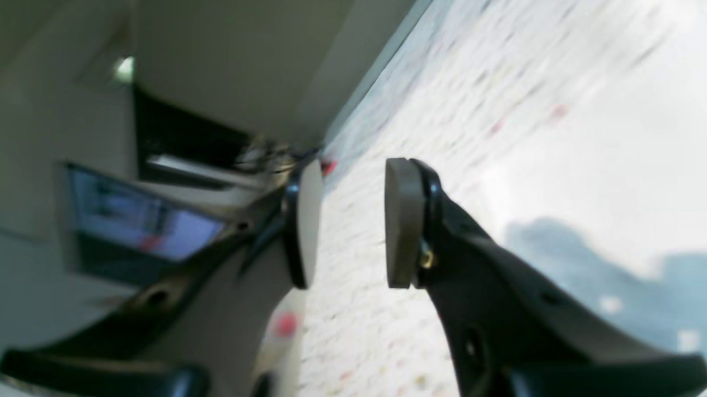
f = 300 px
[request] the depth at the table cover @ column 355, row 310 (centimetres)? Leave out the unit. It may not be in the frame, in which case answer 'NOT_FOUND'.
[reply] 43.5
